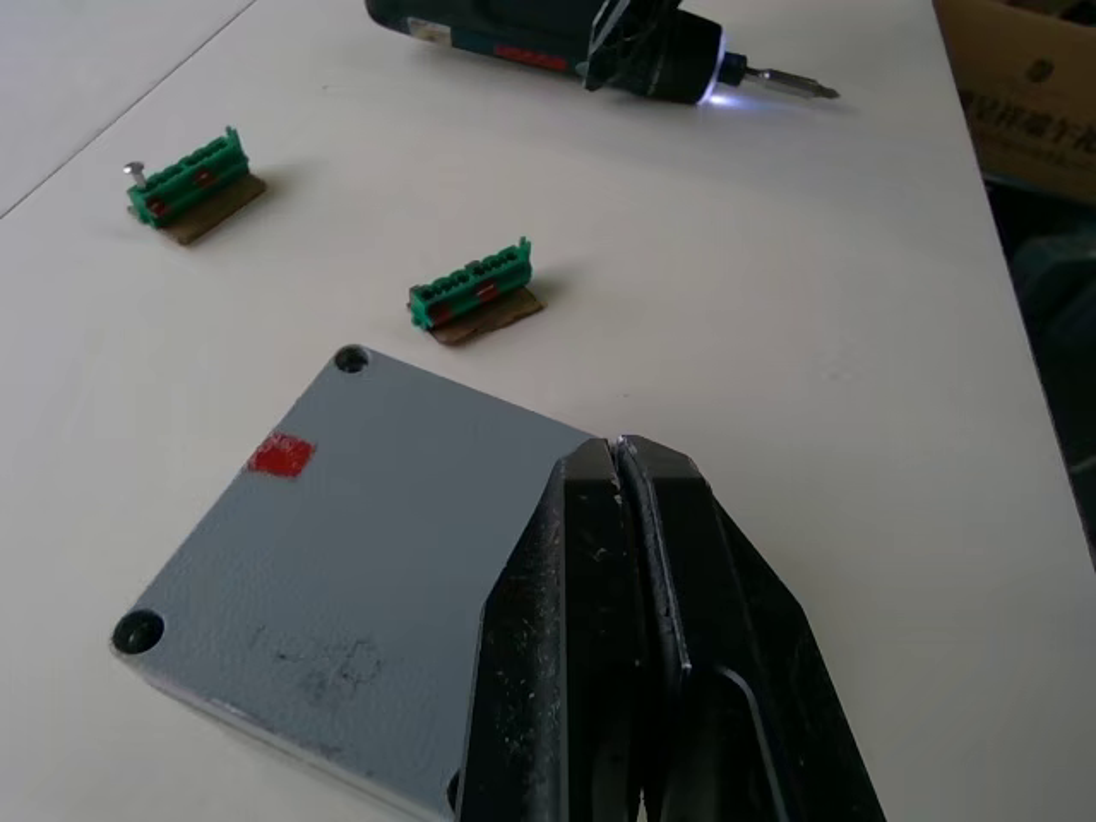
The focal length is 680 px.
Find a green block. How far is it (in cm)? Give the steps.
Location: (447, 298)
Endpoints: (411, 313), (530, 259)
Size in the image = √((530 - 411)² + (313 - 259)²) = 131 px
True size ≈ 4.6 cm
Distance = focal length × true size / size in the image = 680 × 4.6 / 131 = 23.9 cm
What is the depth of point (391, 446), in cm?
13.6
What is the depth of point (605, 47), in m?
0.294
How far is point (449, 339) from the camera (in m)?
0.223
